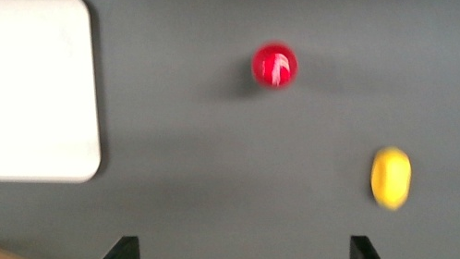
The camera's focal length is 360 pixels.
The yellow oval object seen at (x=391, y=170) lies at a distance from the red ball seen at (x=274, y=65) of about 10 in.
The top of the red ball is 6 in above the table.
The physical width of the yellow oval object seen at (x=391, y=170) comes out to 2 in.
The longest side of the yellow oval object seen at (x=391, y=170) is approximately 3 in.
